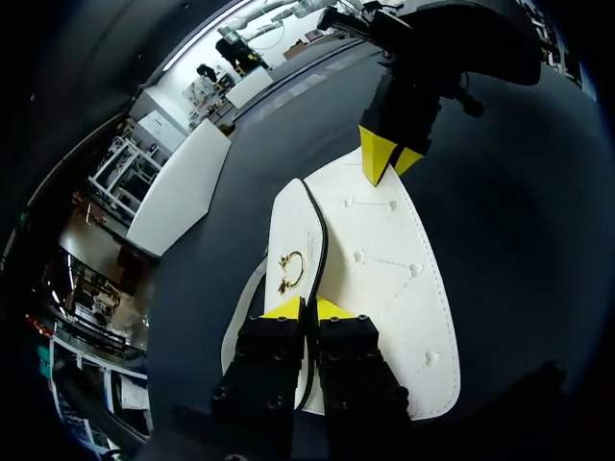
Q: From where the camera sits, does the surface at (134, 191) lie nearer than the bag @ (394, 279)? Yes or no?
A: No.
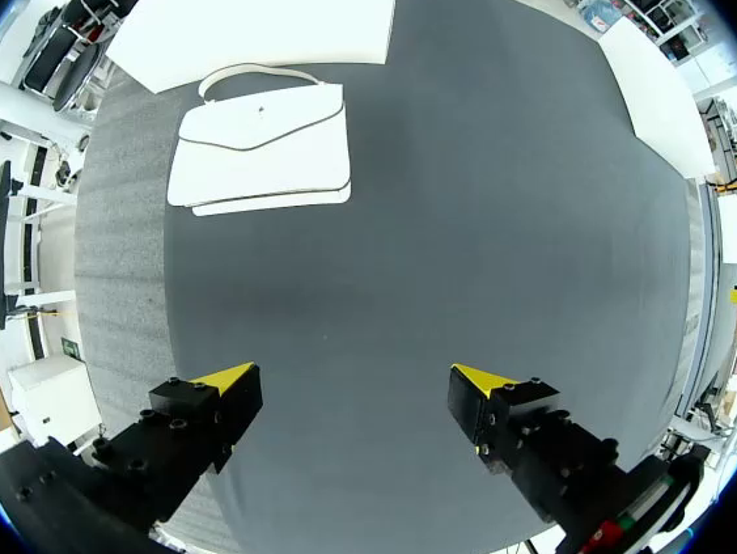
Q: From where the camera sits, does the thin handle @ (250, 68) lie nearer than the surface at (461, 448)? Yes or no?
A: Yes.
